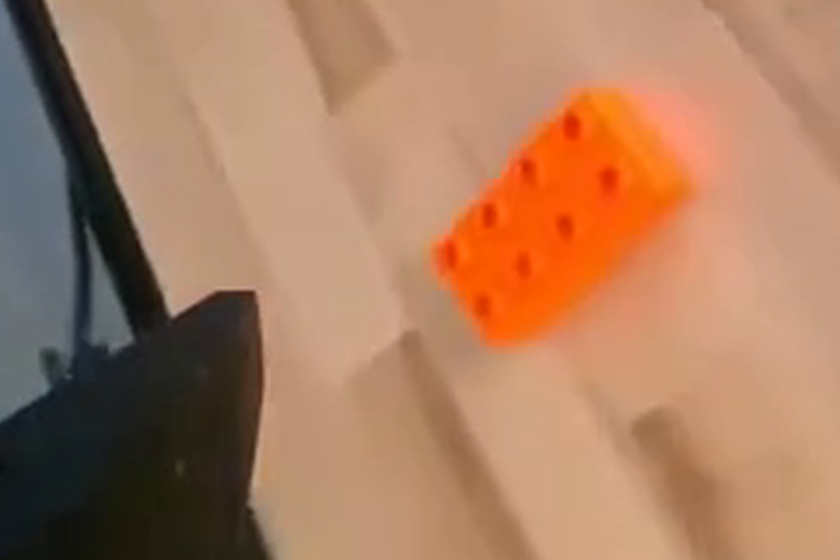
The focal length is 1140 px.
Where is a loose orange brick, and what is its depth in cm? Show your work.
Position in the image: (558, 218)
Opposite edges: (462, 314), (660, 116)
Size in the image = √((660 − 462)² + (314 − 116)²) = 280 px
Real size ≈ 7.1 cm
Distance from the camera = focal length × real size ÷ size in the image = 1140 × 7.1 ÷ 280 = 28.9 cm
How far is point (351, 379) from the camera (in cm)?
34.1
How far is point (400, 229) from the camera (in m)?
0.33
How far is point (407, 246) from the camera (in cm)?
33.1
